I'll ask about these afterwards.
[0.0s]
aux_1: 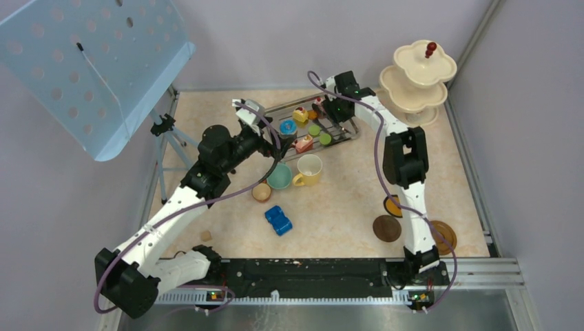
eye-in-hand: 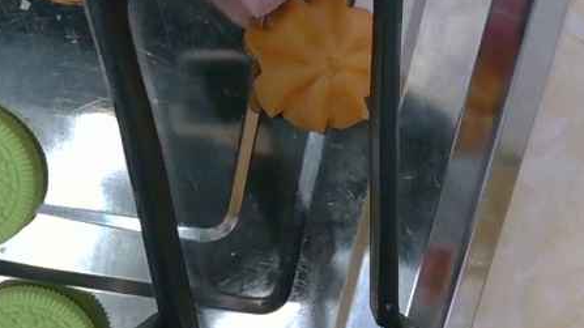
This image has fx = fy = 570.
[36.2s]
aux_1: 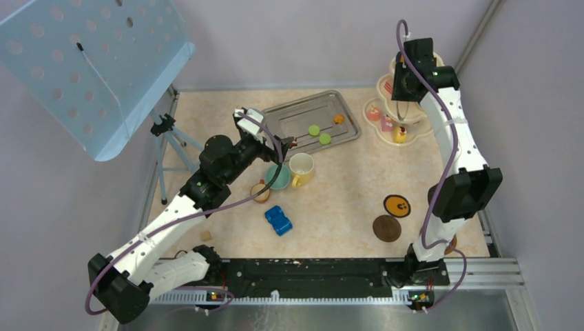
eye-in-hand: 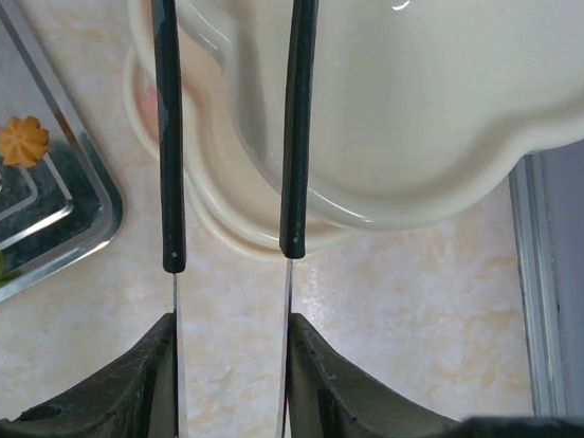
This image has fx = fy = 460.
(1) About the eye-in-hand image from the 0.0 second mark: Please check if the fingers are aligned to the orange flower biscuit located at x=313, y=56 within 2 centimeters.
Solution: No.
